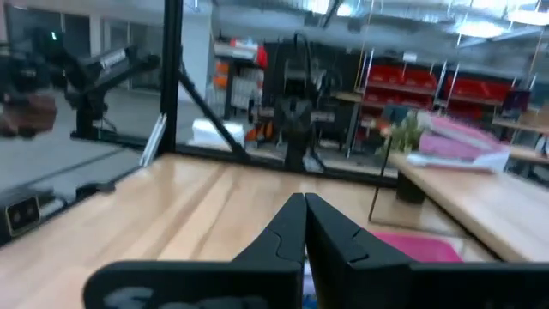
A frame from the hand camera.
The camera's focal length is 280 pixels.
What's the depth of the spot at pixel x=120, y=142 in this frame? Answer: 0.79 metres.
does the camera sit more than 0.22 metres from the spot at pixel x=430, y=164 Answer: Yes.
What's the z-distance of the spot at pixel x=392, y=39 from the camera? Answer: 4.15 metres.
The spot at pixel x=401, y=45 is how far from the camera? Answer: 4.16 metres.
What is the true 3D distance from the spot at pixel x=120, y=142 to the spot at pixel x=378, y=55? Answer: 4.20 metres.
